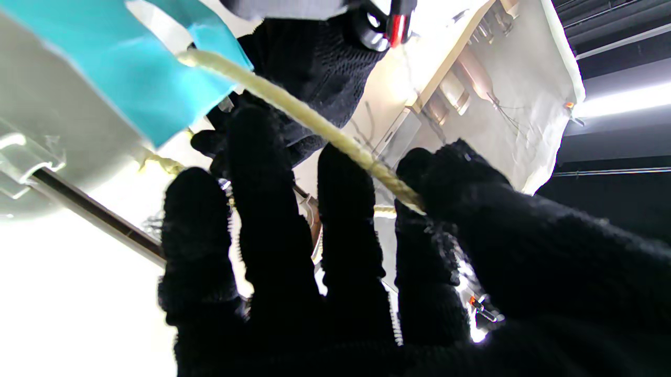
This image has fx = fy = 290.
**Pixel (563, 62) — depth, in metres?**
0.979 metres

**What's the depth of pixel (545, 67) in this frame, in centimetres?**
92.1 centimetres

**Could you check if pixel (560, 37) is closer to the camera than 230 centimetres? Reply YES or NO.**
YES

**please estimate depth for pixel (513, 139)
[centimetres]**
83.7 centimetres

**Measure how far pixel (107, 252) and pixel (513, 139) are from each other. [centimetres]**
98.7 centimetres

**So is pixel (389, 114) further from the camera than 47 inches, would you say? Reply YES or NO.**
NO

